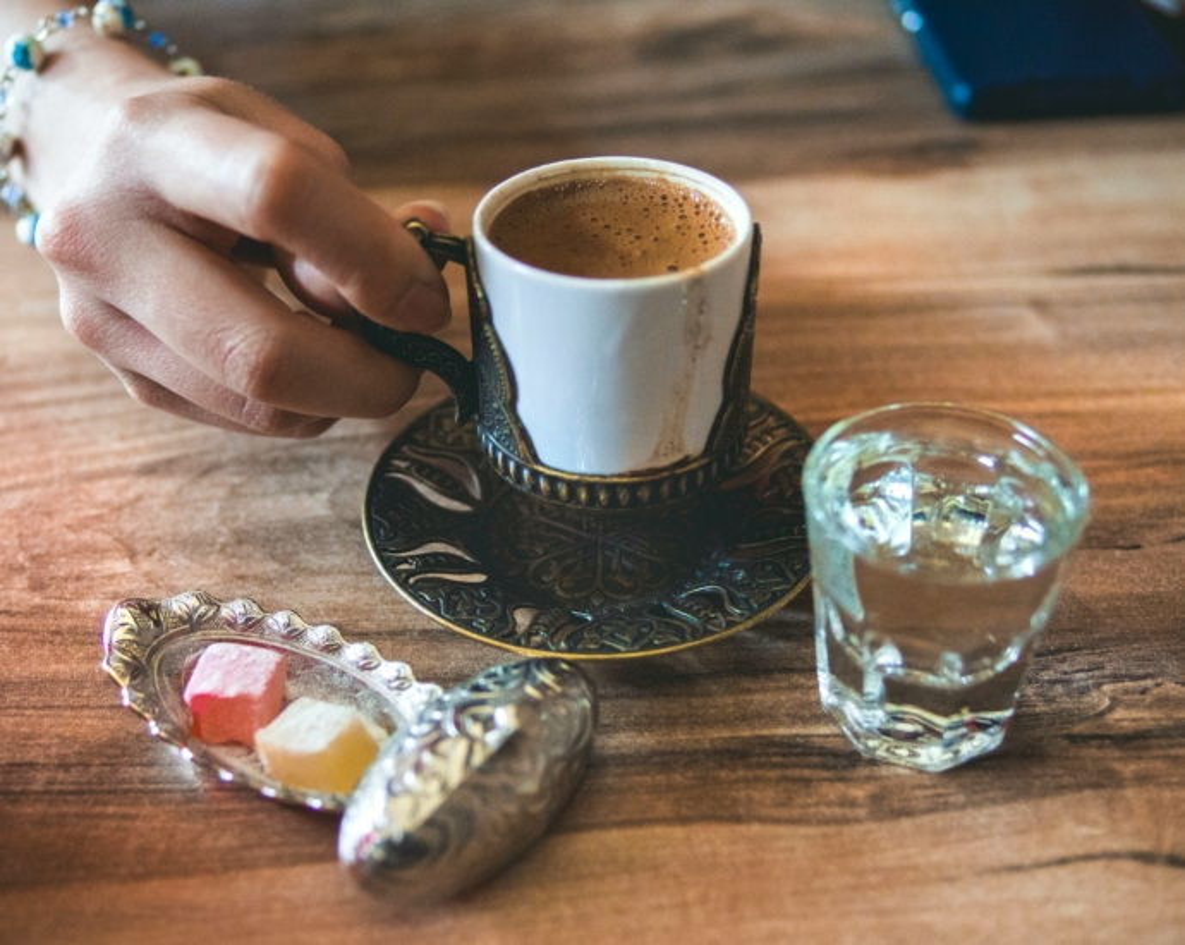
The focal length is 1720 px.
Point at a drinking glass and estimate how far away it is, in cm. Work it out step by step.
Location: (933, 573)
Edge pixels: (909, 765), (957, 408)
Size in pixels = √((957 − 909)² + (765 − 408)²) = 360 px
True size ≈ 8.0 cm
Depth = focal length × true size / size in pixels = 1720 × 8.0 / 360 = 38.2 cm
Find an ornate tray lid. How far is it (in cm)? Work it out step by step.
Location: (469, 780)
Edge pixels: (363, 880), (586, 677)
Size in pixels = √((586 − 363)² + (880 − 677)²) = 302 px
True size ≈ 6.2 cm
Depth = focal length × true size / size in pixels = 1720 × 6.2 / 302 = 35.3 cm
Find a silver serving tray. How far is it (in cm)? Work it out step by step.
Location: (309, 667)
Edge pixels: (103, 646), (419, 708)
Size in pixels = √((419 − 103)² + (708 − 646)²) = 322 px
True size ≈ 7.5 cm
Depth = focal length × true size / size in pixels = 1720 × 7.5 / 322 = 40.1 cm
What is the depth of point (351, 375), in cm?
41.9
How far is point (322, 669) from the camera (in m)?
0.402
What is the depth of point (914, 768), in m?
0.383
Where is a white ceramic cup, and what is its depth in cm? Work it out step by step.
Location: (600, 354)
Edge pixels: (359, 317), (747, 389)
Size in pixels = √((747 − 359)² + (389 − 317)²) = 395 px
True size ≈ 9.2 cm
Depth = focal length × true size / size in pixels = 1720 × 9.2 / 395 = 40.1 cm
